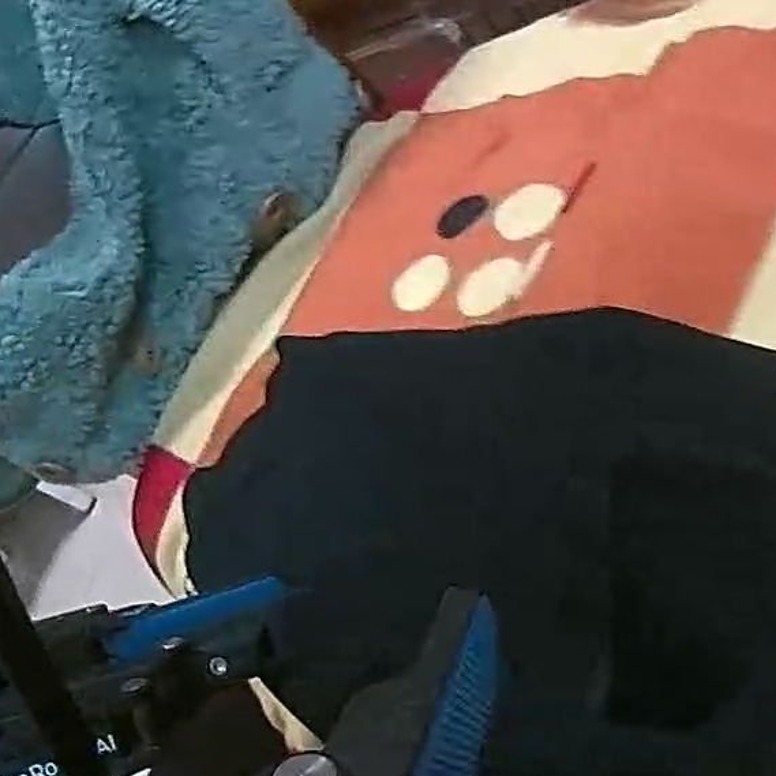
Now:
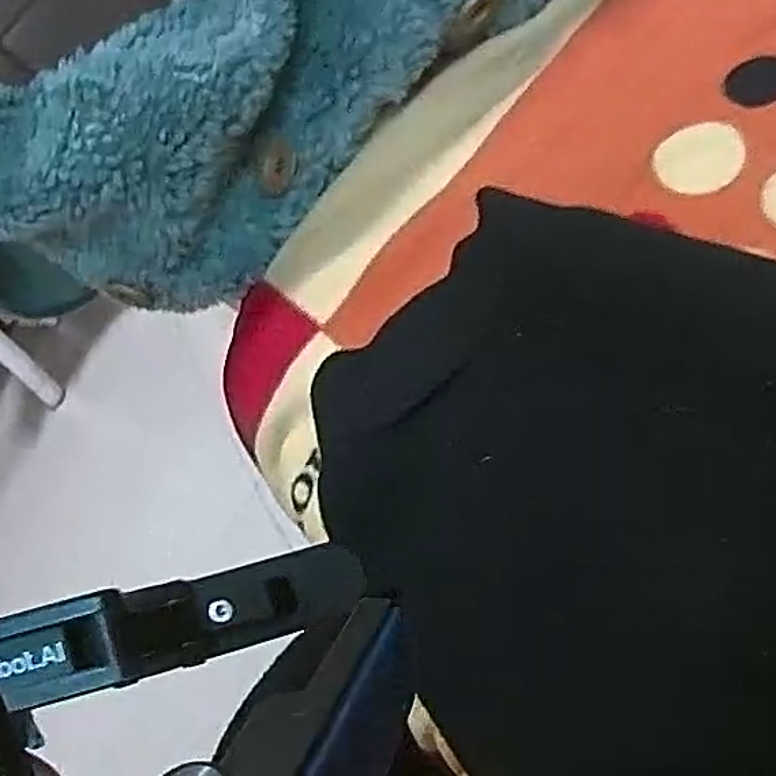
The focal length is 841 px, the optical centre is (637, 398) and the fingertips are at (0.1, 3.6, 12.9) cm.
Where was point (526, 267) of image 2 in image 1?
[312, 379]
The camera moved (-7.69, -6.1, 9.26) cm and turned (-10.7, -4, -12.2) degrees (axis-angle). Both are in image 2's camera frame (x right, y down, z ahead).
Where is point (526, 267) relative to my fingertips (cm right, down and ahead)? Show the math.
Match in image 1: (312, 379)
Lens distortion: too large to triangulate
Depth ≈ 25.6 cm
Right of the camera = (x - centre x) × depth / focal length = (526 - 637) × 25.6 / 841 = -3.4 cm
Down from the camera = (y - centre y) × depth / focal length = (267 - 398) × 25.6 / 841 = -4.0 cm
Offset = (right, down, depth) - fingertips = (-3.4, -4.0, 25.6) - (0.1, 3.6, 12.9) = (-3.5, -7.6, 12.7) cm
Is that point where the fingertips would close? no
